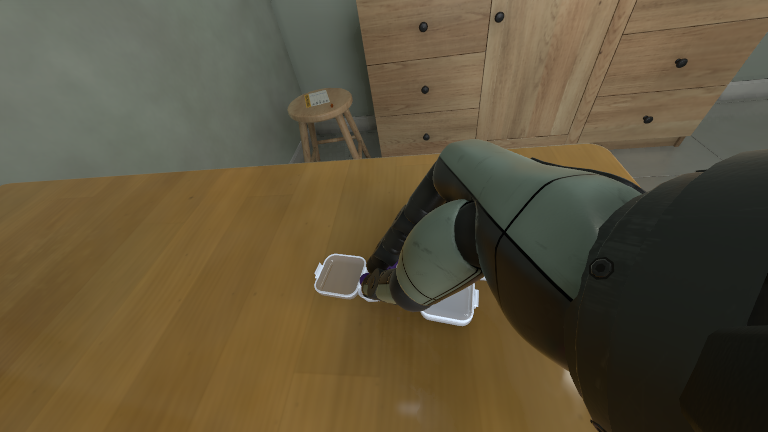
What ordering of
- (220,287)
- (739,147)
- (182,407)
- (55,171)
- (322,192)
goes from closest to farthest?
(182,407), (220,287), (322,192), (55,171), (739,147)

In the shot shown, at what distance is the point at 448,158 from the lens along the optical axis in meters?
0.121

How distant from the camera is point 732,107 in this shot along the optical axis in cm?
152.8

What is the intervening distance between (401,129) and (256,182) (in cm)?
116.0

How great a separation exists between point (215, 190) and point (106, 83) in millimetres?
647

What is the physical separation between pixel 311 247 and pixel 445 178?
16.6 centimetres

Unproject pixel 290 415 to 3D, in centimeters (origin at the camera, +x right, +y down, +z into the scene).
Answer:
(-5.5, 11.6, 16.1)

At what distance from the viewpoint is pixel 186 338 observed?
203 millimetres

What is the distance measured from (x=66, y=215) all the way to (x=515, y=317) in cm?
49.7

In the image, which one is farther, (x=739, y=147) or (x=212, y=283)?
(x=739, y=147)

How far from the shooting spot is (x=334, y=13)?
1.439 metres

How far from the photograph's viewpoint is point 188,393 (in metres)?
0.177

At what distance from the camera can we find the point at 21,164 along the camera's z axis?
0.522 meters

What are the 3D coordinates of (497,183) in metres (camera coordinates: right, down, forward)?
(0.033, -0.010, 0.081)

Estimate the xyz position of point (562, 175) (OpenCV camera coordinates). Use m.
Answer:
(0.045, -0.010, 0.069)

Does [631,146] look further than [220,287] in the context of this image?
Yes

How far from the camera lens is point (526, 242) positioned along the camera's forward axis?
2.48 inches

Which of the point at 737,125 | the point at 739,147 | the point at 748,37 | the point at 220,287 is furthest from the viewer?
the point at 737,125

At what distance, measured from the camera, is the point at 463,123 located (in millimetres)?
1344

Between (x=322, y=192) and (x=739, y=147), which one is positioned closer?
(x=322, y=192)

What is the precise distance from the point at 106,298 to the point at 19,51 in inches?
25.90

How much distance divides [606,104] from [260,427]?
5.342ft

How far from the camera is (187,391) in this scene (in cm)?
17.8
